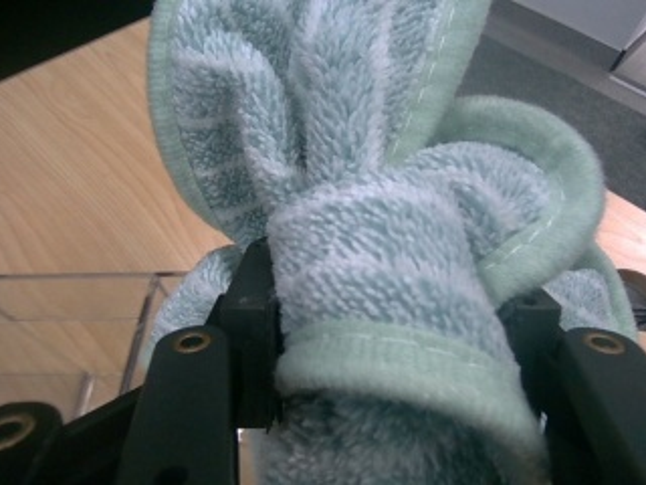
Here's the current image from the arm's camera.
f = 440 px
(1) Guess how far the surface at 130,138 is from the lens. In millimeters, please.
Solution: 393 mm
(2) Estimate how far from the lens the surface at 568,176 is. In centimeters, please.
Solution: 8.4 cm
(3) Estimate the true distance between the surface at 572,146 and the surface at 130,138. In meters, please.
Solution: 0.387 m
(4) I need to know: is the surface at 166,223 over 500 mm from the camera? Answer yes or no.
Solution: no
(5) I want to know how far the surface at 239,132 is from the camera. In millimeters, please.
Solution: 86 mm
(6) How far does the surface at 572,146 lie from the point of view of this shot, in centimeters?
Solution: 8.4 cm
